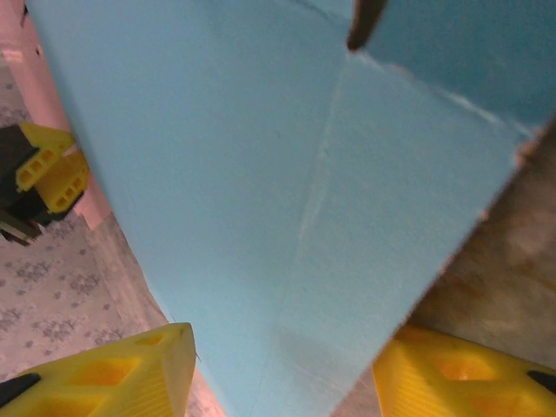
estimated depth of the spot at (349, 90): 2.5 in.
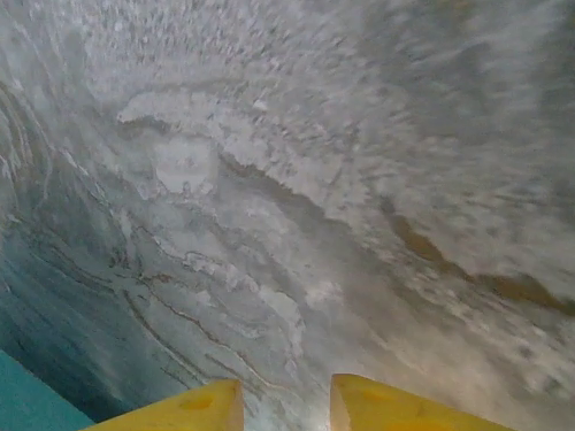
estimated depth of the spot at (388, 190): 3.3 in.
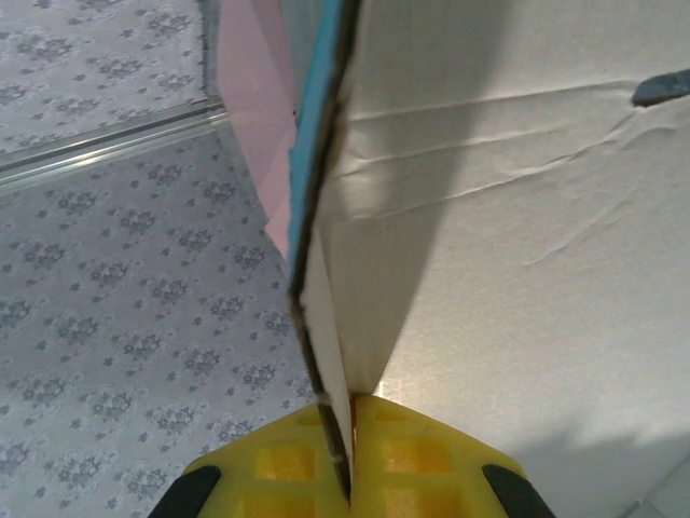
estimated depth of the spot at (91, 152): 24.3 in.
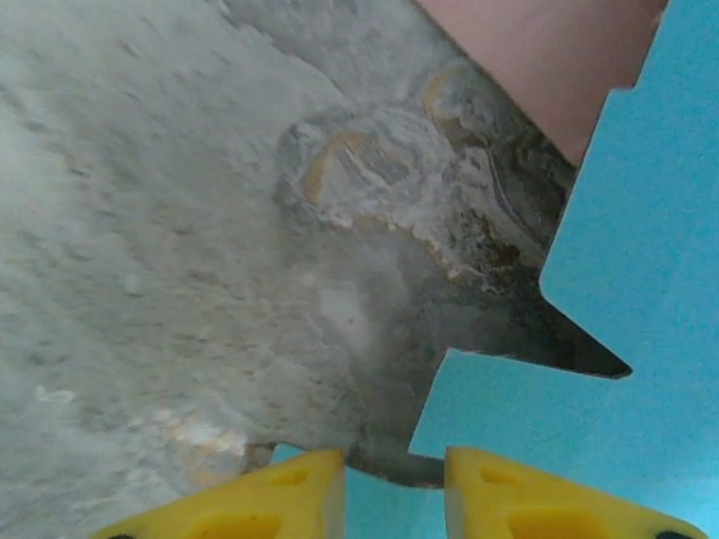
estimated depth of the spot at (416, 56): 3.9 in.
